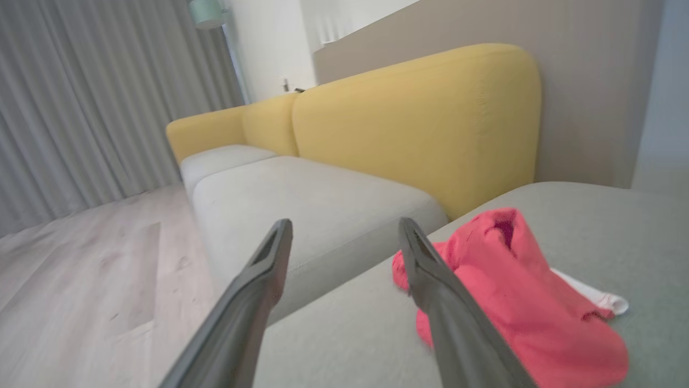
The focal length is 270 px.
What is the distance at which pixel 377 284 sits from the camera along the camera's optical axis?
35.9 cm

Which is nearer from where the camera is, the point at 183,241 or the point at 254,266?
the point at 254,266

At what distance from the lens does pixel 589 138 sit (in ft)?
2.267

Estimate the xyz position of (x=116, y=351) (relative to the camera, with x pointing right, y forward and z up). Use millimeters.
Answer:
(-735, 802, -507)

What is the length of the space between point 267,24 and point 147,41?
1.585m

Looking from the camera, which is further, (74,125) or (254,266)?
(74,125)

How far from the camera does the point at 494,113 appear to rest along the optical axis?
63.1 cm

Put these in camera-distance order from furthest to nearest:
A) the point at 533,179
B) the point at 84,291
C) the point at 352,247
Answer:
the point at 84,291 → the point at 533,179 → the point at 352,247

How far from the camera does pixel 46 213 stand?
8.236 feet

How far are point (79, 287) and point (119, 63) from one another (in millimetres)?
2468

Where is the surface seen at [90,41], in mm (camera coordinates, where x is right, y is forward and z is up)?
(-2444, 2480, 1466)

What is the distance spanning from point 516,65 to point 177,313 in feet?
4.283

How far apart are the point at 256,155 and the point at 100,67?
2.269m

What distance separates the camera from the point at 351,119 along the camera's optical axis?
1031 mm

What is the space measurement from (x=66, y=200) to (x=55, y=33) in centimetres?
158.2

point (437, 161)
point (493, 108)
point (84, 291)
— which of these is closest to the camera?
point (493, 108)

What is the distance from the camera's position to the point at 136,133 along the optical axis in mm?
2824

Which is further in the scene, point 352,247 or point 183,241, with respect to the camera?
point 183,241

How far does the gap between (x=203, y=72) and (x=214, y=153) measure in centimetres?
154.7

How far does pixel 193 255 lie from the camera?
1.330 meters

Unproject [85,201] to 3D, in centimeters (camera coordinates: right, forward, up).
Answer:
(-269.4, 266.8, -7.1)

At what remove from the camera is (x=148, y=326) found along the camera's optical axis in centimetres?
89.2

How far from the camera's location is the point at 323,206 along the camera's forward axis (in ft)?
2.222
